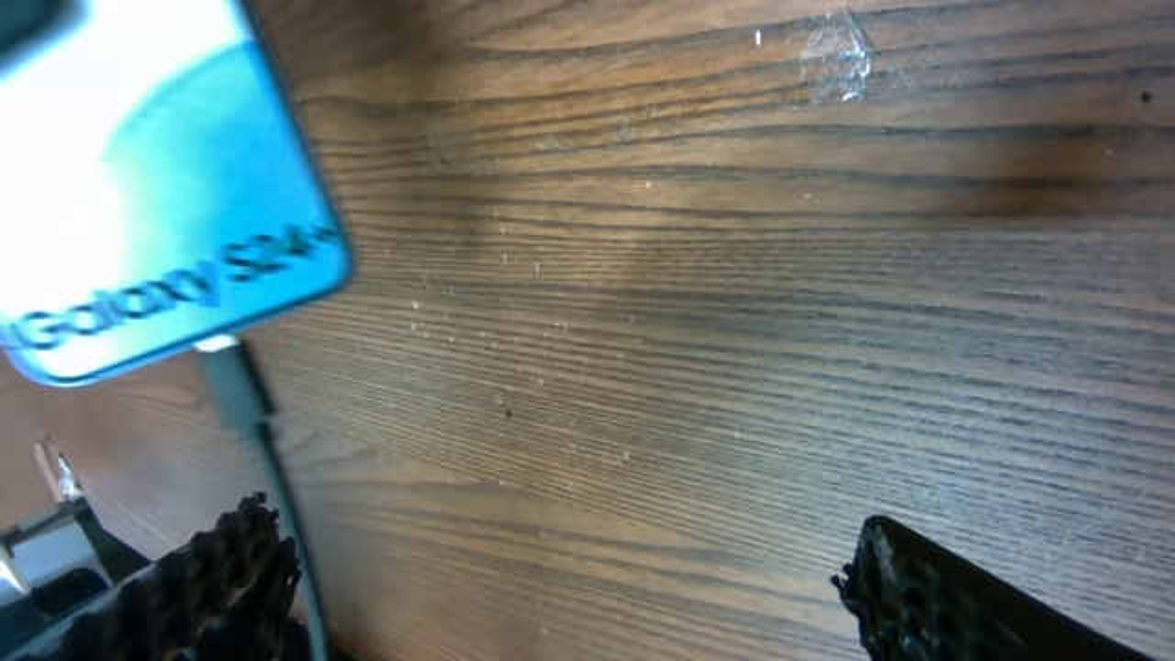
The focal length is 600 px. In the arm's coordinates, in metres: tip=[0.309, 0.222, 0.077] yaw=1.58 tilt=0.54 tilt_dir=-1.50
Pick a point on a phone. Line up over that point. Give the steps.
Phone: pixel (173, 237)
Where the gripper would land: (745, 336)
Error right in the picture: about -0.105 m
Error up in the picture: about 0.034 m
Picture right, in the arm's axes = (cos(yaw), sin(yaw)) = (cos(1.58), sin(1.58)) = (-0.009, 1.000)
Picture up, in the arm's axes = (-sin(yaw), cos(yaw)) = (-1.000, -0.009)
Move = error right * picture right + error up * picture up = -0.105 * (-0.009, 1.000) + 0.034 * (-1.000, -0.009) = (-0.033, -0.105) m
Target = tip + move = (0.309, 0.222) + (-0.033, -0.105) = (0.276, 0.117) m
Length of the move = sqrt((-0.033)^2 + (-0.105)^2) = 0.110 m
Lined up already (within 0.02 m)? 0.110 >= 0.02, so no
